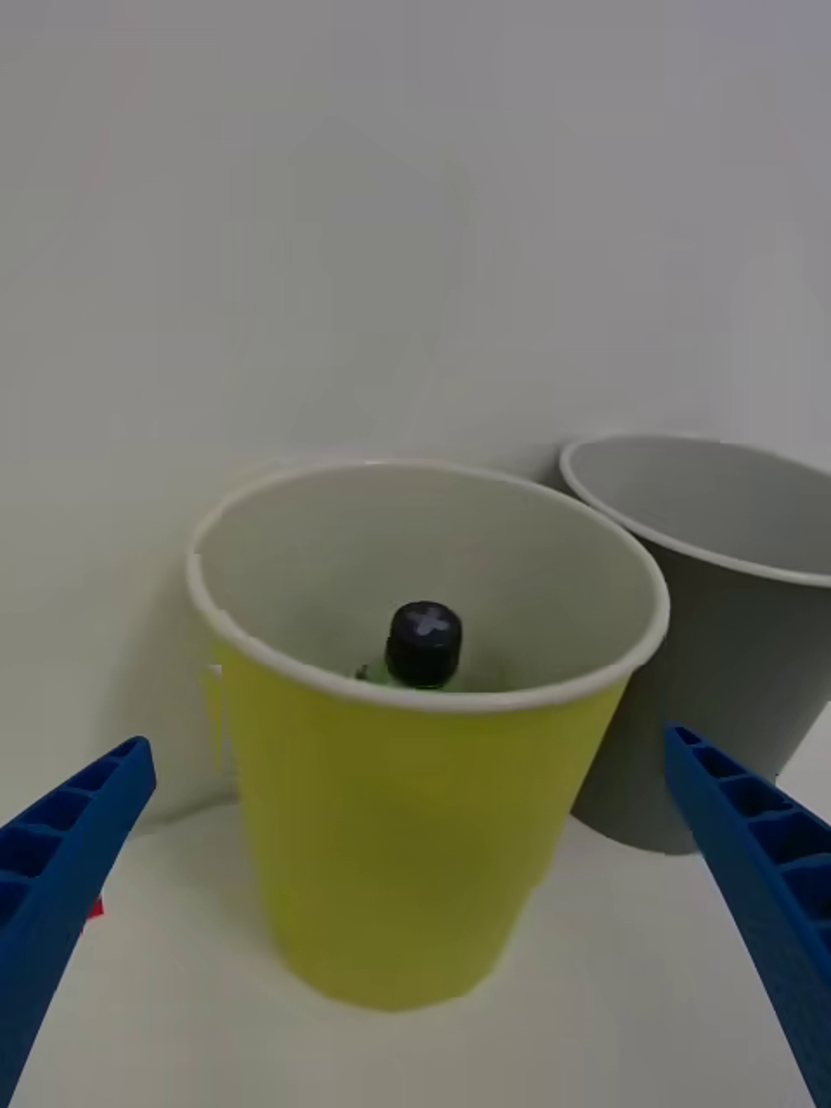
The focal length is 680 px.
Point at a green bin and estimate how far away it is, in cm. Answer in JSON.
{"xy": [407, 849], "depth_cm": 26.8}
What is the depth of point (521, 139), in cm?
34.2
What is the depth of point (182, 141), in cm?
27.5
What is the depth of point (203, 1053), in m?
0.318
